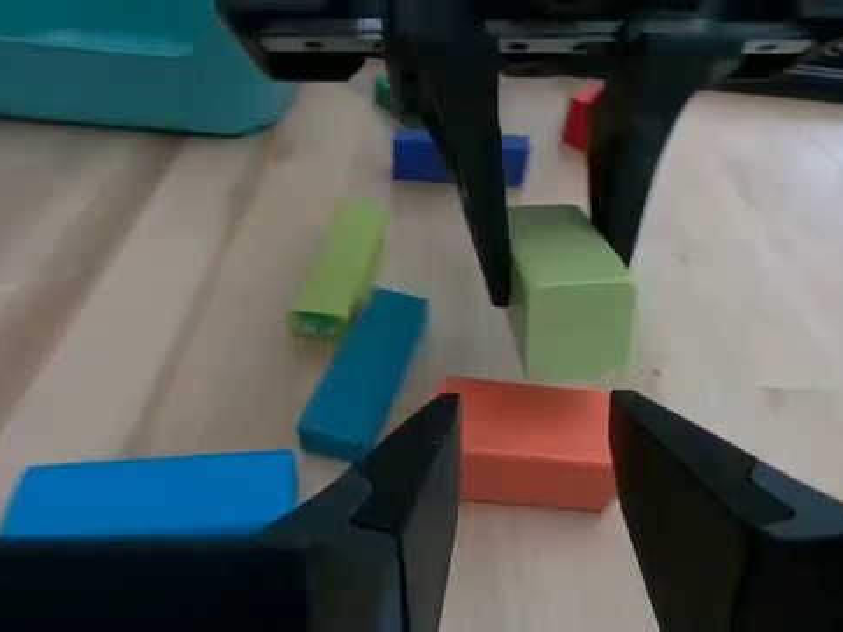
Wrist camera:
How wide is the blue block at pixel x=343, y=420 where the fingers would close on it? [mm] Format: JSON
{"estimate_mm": 26}
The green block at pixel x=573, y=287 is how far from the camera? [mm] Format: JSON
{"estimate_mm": 146}
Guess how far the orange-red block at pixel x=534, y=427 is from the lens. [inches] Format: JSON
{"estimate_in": 7.0}
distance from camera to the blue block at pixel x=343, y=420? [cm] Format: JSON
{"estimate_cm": 18.9}
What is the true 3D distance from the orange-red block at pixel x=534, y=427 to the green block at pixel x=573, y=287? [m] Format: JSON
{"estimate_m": 0.052}
